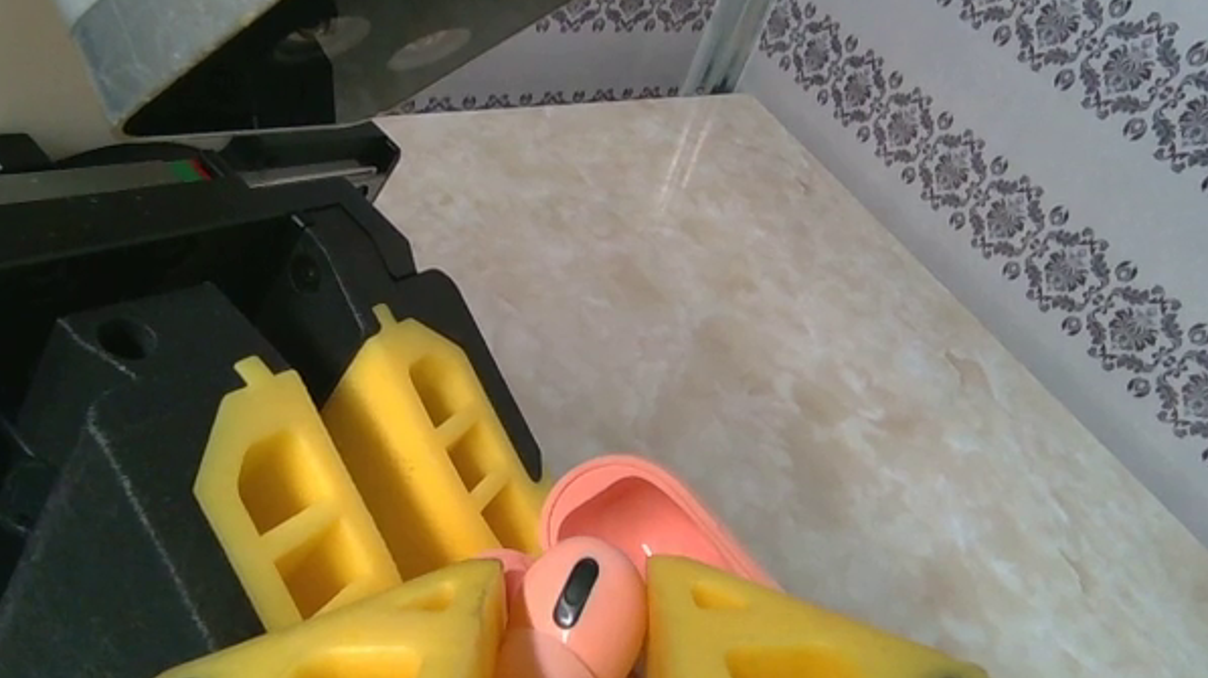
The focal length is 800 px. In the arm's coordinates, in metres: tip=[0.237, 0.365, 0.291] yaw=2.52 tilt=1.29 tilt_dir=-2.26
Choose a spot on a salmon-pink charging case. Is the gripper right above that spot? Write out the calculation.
Salmon-pink charging case: at (622, 500)
Going straight down, the gripper lands at: (572, 598)
Gap right in the image ~ 0.008 m
Gap up in the image ~ 0.017 m
Image right, in the arm's axes = (cos(yaw), sin(yaw)) = (cos(2.52), sin(2.52)) = (-0.813, 0.582)
Image up, in the arm's axes = (-sin(yaw), cos(yaw)) = (-0.582, -0.813)
Move = gap right * image right + gap up * image up = 0.008 * (-0.813, 0.582) + 0.017 * (-0.582, -0.813) = (-0.016, -0.009) m
Target = tip + move = (0.237, 0.365) + (-0.016, -0.009) = (0.221, 0.356) m
Distance to move = sqrt((-0.016)**2 + (-0.009)**2) = 0.018 m
Lined up (within 0.02 m)? 0.018 < 0.02, so yes
